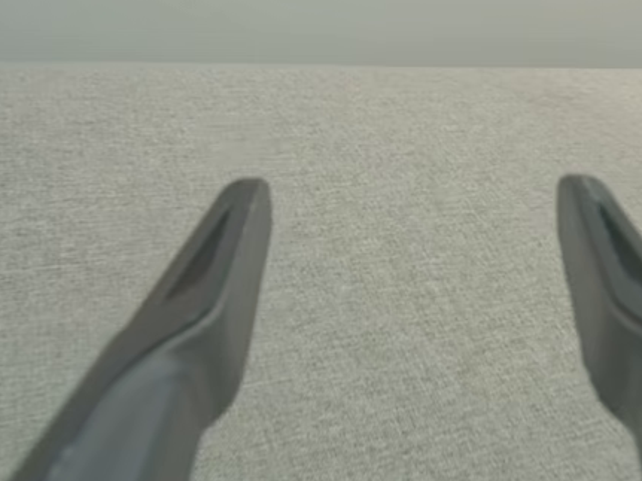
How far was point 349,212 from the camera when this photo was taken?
293 mm

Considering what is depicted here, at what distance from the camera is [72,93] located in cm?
34.2

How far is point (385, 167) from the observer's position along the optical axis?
1.060 feet

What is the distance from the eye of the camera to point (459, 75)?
1.462 feet

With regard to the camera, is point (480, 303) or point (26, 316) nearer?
point (26, 316)

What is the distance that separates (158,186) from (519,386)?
15.2 cm

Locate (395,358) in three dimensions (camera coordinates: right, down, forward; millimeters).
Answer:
(24, 37, 239)

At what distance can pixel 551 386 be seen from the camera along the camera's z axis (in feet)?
0.787

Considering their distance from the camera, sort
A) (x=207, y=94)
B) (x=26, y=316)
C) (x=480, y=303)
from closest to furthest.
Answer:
(x=26, y=316), (x=480, y=303), (x=207, y=94)

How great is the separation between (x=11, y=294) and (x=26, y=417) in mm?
46

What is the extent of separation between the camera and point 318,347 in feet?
0.778

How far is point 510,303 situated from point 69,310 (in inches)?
5.91

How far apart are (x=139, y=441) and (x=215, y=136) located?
263 mm

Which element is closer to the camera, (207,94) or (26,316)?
(26,316)

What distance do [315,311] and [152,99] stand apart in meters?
0.156

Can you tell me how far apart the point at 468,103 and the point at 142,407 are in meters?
0.354

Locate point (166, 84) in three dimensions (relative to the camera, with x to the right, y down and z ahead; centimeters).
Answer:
(-7.7, -7.9, 36.5)

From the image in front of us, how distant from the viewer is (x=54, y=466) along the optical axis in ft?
0.220

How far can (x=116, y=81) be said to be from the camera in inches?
14.16

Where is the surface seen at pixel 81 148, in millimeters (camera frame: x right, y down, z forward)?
(-97, -38, 301)

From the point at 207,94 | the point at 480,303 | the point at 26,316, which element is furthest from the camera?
the point at 207,94

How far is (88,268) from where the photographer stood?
0.813 feet
